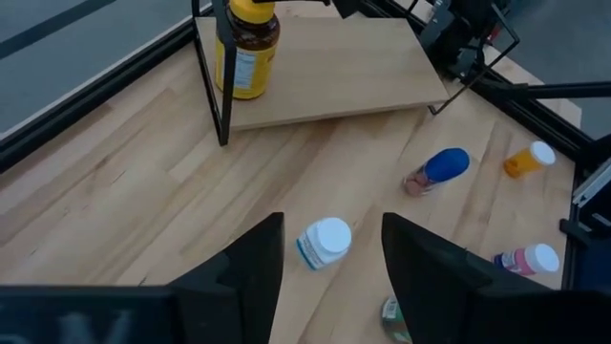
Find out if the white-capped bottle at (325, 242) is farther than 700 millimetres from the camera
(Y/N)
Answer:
N.
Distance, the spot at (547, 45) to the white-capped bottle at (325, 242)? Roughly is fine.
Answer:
3156 millimetres.
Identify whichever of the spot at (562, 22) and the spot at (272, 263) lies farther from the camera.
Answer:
The spot at (562, 22).
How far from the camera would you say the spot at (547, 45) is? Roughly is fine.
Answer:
2525 millimetres.
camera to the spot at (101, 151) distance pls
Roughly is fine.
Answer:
384 millimetres.
